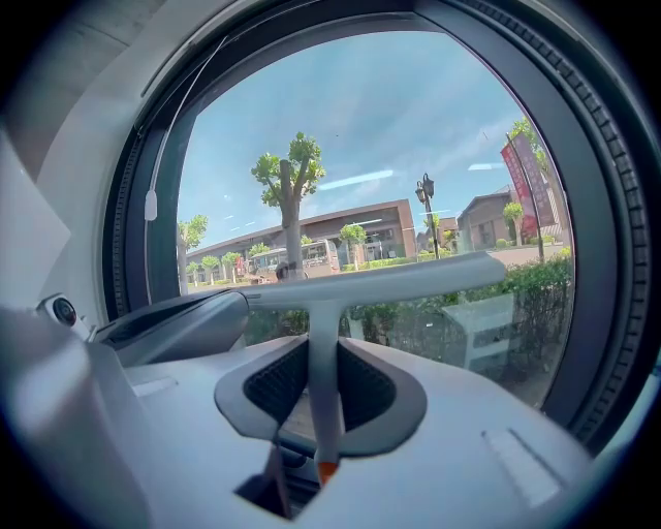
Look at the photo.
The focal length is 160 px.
Q: Is the spot at pixel (194, 334) farther from the camera than the squeegee at (322, 309), or is it the other way around?
A: The squeegee at (322, 309)
Q: camera to the spot at pixel (305, 299) distance pls
Answer in mm.
A: 111 millimetres
Q: Determine the distance from the squeegee at (322, 309) to the spot at pixel (325, 329). Answer in mm.
A: 14 millimetres
Q: Please tell me whether the spot at pixel (325, 335) or the spot at pixel (205, 328) is farther from the camera.
A: The spot at pixel (325, 335)
Q: What distance is the spot at pixel (453, 281) from the camera at in mm?
A: 93 millimetres
Q: If you stretched a string from the spot at pixel (305, 299) straight to the spot at pixel (314, 381), how long would it be in mm?
A: 61 millimetres
Q: Need depth of the spot at pixel (314, 381) from the camera. Answer in mm.
A: 94 millimetres
Q: the depth at the spot at pixel (325, 329) in mm?
A: 103 millimetres
